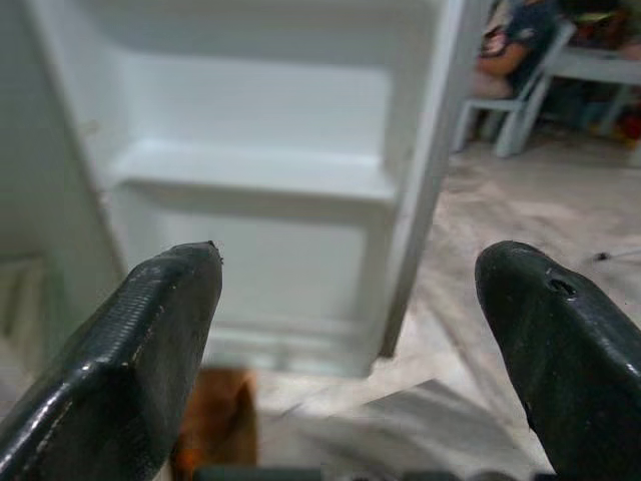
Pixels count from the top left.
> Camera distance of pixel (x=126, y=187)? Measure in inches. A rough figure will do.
21 in.
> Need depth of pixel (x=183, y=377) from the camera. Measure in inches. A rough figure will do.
3 in.
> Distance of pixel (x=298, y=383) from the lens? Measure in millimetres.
963 mm.
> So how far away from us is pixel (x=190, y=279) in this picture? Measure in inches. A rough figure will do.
3 in.
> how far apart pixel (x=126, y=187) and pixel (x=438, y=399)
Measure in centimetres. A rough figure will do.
81 cm.
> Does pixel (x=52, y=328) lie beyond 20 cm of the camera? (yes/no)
Yes.
